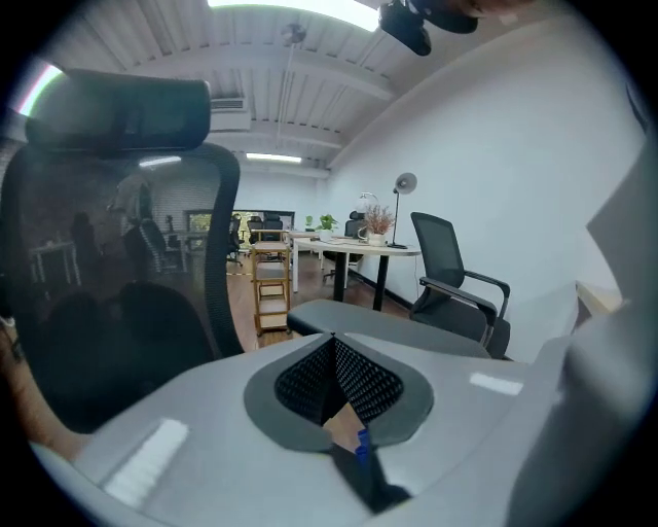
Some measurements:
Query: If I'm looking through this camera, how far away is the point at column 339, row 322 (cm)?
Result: 18.2 cm
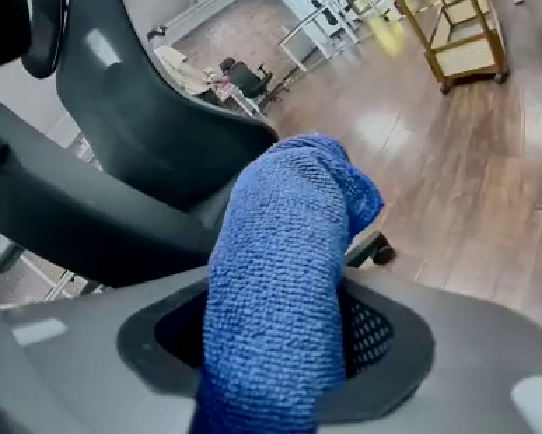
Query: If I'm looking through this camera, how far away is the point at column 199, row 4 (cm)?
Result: 285.4 cm
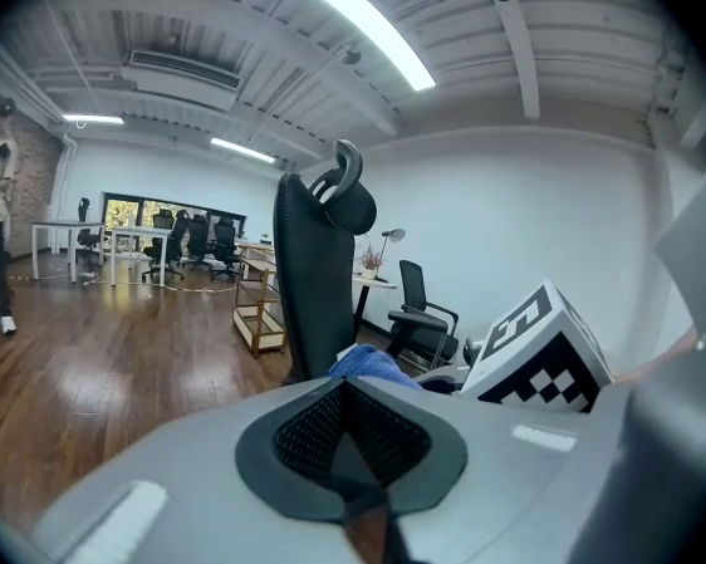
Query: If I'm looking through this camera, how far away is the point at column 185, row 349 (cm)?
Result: 105.9 cm
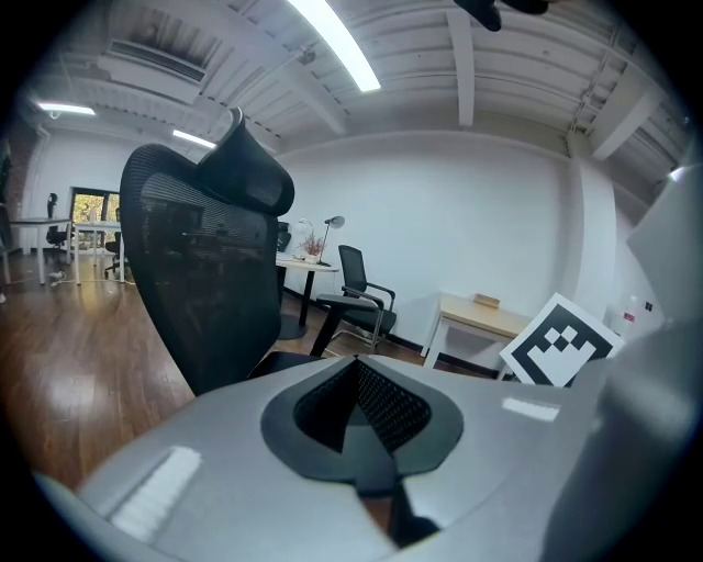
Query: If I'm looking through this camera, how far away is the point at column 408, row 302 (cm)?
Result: 182.8 cm
